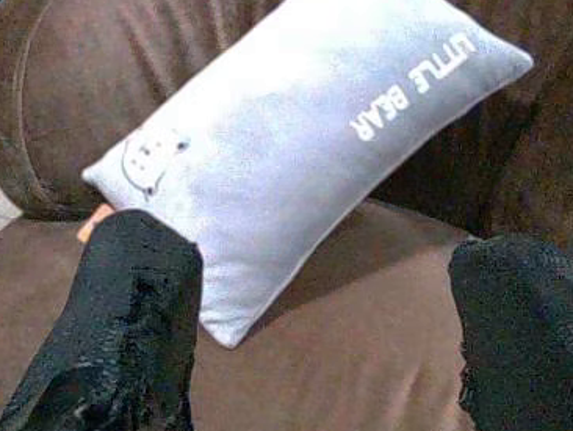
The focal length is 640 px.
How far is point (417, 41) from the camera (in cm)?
62.7
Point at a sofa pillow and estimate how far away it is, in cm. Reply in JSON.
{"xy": [295, 124], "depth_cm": 60.8}
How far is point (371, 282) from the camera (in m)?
0.686
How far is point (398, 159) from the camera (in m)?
0.642
